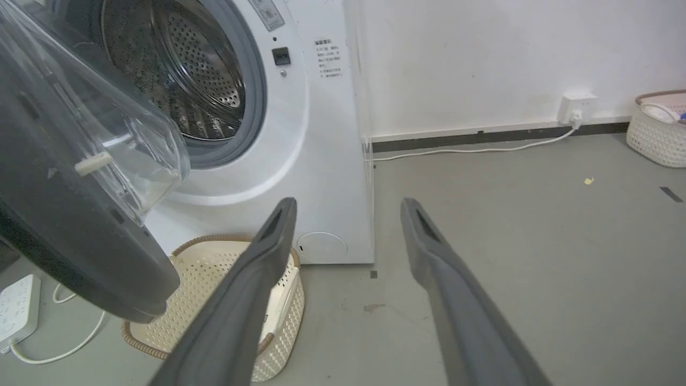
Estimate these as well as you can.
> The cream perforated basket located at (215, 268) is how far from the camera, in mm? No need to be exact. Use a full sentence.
From the look of it, the cream perforated basket located at (215, 268) is 626 millimetres from the camera.
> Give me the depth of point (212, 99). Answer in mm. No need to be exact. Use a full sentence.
Looking through the camera, point (212, 99) is about 826 millimetres away.
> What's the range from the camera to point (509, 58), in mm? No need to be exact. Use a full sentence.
Point (509, 58) has a depth from the camera of 802 millimetres.
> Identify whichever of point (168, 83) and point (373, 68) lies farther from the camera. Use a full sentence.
Comparing point (373, 68) and point (168, 83), the more distant object is point (373, 68).
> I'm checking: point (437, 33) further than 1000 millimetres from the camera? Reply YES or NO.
NO.
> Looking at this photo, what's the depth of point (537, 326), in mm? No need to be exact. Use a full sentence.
Relative to the camera, point (537, 326) sits at a depth of 485 millimetres.
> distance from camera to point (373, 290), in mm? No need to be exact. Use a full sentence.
From the lens, point (373, 290) is about 600 millimetres away.
